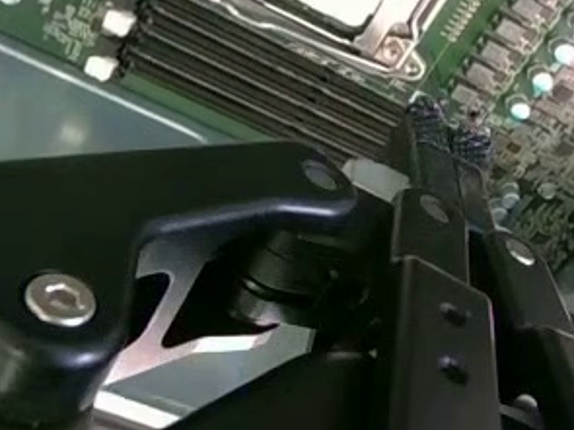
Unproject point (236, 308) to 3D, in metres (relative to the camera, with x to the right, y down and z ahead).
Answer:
(-0.007, 0.013, 0.110)

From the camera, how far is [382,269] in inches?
4.09

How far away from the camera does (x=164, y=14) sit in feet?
0.955

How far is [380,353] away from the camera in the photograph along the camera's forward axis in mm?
86

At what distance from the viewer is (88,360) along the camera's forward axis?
73 mm

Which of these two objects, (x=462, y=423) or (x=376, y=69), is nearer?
(x=462, y=423)

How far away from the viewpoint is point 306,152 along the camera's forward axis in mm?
118

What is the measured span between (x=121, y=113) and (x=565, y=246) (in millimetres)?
200

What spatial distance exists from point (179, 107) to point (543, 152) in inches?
5.95

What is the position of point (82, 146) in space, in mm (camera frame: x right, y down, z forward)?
(-71, -24, 281)

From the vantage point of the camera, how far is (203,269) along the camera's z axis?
109mm

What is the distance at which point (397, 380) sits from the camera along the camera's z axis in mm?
77

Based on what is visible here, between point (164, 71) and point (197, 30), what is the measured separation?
0.073 ft

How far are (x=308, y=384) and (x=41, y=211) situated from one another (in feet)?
0.111

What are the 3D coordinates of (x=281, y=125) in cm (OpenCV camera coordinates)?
(-0.2, -3.6, 31.7)

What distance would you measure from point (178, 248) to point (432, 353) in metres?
0.033

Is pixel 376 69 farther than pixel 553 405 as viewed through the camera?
Yes

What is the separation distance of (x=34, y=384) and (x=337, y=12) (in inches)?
9.02

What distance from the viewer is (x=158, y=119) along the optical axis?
0.312 m

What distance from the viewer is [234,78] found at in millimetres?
305
